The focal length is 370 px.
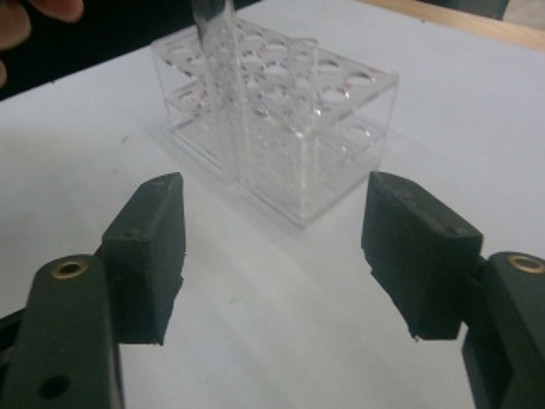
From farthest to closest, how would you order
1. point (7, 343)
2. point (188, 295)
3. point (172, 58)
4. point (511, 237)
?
point (172, 58)
point (511, 237)
point (188, 295)
point (7, 343)

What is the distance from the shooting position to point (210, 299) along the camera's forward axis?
20.4cm

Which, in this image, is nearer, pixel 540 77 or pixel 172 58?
pixel 172 58

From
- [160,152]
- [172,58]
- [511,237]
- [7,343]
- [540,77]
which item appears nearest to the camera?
[7,343]

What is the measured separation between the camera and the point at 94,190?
0.266 metres

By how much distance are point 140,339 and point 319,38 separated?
41.7 cm

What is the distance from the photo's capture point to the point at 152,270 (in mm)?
74

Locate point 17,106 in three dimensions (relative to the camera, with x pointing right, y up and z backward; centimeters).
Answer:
(-25.3, 9.8, -35.0)

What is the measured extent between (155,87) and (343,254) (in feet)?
0.848

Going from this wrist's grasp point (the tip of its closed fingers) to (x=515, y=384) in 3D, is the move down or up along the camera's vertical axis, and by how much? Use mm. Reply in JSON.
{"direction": "down", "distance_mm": 21}

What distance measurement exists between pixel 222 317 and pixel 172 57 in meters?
0.179

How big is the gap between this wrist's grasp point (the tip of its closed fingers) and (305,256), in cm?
11.3

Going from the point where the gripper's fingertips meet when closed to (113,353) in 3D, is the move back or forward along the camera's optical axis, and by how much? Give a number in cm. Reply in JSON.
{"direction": "back", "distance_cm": 6.0}

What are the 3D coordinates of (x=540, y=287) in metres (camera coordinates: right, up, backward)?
(0.047, -0.015, -0.068)

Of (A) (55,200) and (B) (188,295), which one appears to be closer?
(B) (188,295)

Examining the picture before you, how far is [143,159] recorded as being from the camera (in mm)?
289

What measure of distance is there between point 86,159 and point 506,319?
0.302m

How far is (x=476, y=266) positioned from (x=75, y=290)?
0.256 feet

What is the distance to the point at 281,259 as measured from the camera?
0.725ft

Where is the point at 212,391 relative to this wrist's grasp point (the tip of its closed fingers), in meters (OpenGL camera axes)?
(-0.030, -0.081, -0.059)

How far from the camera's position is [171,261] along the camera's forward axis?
0.088 metres

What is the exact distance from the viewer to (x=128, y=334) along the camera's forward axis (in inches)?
2.99

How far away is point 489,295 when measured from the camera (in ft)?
0.238

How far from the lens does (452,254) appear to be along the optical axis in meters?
0.077

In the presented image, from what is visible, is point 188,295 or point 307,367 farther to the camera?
point 188,295

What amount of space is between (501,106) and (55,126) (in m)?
0.388

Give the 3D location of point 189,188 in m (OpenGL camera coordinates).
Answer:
(-0.060, 0.012, -0.265)
